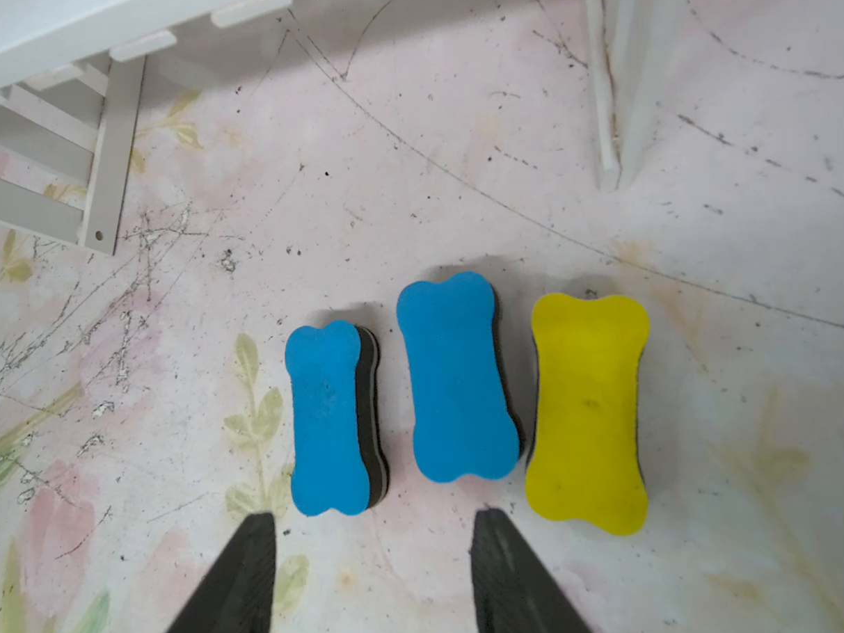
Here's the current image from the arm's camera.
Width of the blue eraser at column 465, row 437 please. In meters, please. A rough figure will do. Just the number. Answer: 0.03
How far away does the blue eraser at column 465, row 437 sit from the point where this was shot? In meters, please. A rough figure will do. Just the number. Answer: 0.17
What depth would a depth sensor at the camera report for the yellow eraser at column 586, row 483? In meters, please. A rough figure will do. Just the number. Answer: 0.15
